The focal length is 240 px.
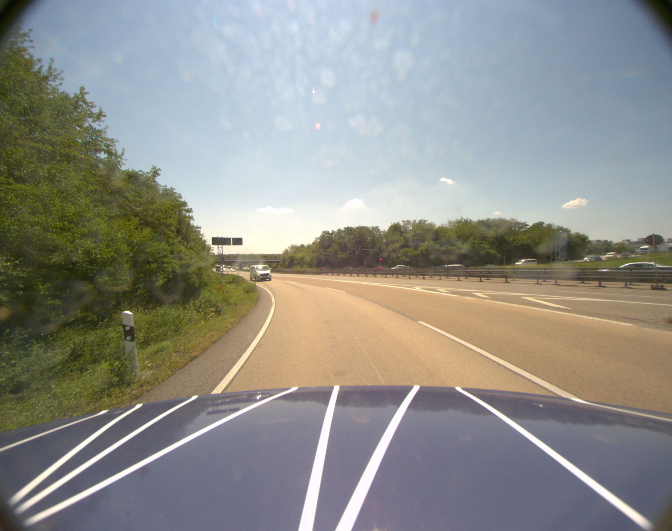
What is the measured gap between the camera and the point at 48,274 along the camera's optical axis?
512 cm

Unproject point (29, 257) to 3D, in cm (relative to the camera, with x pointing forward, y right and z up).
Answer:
(473, -617, 22)

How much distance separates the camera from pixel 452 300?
9.65m

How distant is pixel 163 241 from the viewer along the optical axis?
36.2 feet

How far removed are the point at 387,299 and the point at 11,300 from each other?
10.5 m

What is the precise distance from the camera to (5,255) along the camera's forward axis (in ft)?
15.0

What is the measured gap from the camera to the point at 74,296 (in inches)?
217

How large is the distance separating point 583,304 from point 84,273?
14.9 meters

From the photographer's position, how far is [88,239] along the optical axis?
616 centimetres

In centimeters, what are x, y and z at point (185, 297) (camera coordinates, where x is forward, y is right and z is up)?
(1146, -739, -143)

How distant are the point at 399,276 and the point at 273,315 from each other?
22878 millimetres

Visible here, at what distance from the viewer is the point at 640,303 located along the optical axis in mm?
8465

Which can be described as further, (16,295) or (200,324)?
(200,324)

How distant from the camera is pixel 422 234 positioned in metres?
76.0

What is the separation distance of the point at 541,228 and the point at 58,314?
10491 cm

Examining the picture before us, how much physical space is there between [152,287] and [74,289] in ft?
8.71

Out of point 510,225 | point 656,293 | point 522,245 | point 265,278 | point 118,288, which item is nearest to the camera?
point 118,288

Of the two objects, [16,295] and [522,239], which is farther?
[522,239]

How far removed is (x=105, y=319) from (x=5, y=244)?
287cm

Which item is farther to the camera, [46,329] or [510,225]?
[510,225]

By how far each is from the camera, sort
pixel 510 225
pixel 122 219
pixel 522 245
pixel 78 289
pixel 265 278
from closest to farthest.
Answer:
pixel 78 289 < pixel 122 219 < pixel 265 278 < pixel 522 245 < pixel 510 225

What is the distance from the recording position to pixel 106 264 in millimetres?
6211

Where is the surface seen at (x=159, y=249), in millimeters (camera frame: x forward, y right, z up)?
(9174, -6912, 721)
